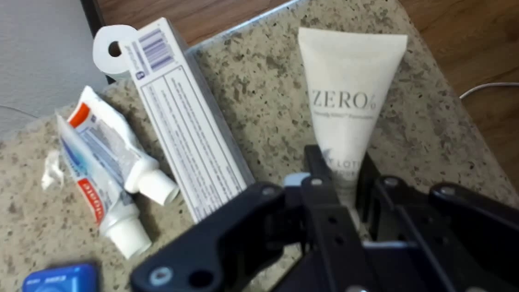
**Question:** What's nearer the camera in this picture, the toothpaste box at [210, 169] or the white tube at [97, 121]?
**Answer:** toothpaste box

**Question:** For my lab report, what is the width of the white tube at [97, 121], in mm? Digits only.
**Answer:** 25

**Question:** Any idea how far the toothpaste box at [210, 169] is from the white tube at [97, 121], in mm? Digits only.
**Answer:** 93

